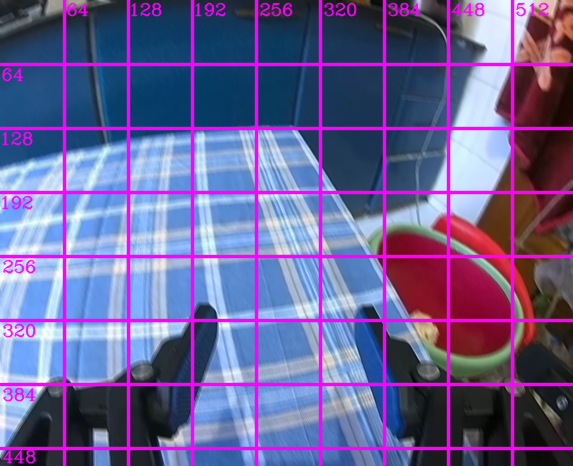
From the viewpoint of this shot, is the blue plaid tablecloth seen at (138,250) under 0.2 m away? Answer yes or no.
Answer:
No
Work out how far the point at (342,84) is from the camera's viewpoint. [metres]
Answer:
Approx. 0.741 m
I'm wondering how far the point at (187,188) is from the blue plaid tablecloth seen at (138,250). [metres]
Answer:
Approx. 0.106 m
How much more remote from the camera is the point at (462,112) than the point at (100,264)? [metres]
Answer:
Approx. 0.785 m
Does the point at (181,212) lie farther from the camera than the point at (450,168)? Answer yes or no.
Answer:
No
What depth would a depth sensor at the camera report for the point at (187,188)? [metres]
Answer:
Approx. 0.346 m
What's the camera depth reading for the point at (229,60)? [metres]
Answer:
Approx. 0.572 m
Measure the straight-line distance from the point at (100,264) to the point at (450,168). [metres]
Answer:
Approx. 1.337 m
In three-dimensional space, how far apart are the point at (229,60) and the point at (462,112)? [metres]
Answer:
Approx. 0.974 m
